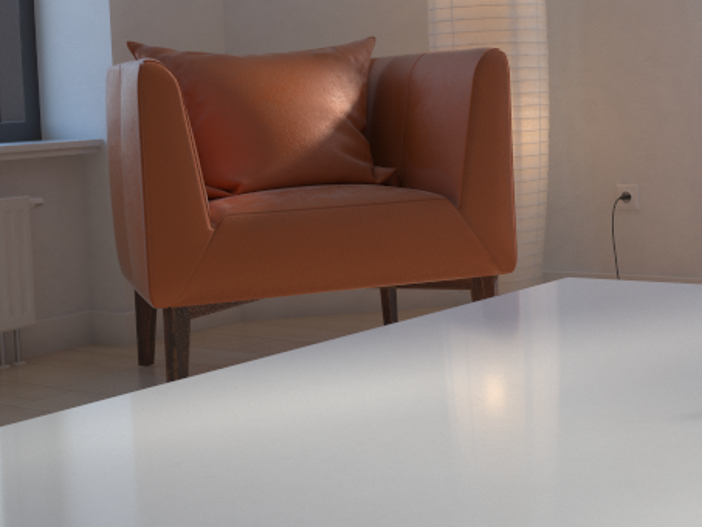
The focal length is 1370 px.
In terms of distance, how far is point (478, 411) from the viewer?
1.11 m

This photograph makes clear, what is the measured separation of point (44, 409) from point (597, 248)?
1.85 meters

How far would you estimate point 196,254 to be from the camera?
3015 millimetres

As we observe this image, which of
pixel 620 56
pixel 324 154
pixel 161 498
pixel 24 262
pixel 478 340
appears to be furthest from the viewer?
pixel 620 56

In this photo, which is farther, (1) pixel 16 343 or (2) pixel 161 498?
(1) pixel 16 343

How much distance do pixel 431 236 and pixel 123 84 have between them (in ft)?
2.59

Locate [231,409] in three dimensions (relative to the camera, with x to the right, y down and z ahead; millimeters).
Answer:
(-98, 120, 1167)

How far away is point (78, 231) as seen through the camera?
4107mm

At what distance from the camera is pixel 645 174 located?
13.7ft

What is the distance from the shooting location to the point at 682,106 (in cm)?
407

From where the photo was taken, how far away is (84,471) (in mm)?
1003

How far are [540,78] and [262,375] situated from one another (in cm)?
276

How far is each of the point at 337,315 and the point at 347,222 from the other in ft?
4.30

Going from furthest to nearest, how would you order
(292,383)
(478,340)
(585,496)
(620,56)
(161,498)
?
1. (620,56)
2. (478,340)
3. (292,383)
4. (161,498)
5. (585,496)

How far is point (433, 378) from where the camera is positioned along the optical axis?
4.06ft

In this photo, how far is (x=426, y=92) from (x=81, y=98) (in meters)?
1.19

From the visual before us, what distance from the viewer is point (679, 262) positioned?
13.6 ft

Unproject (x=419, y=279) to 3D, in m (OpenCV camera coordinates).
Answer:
(0.16, 0.04, 3.19)

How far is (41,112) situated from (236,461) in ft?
11.1

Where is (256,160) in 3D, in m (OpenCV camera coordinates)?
(-0.23, -0.25, 3.32)

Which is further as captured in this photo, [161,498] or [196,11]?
[196,11]

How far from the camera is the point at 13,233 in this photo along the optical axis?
150 inches

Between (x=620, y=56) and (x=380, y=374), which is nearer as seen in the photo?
(x=380, y=374)
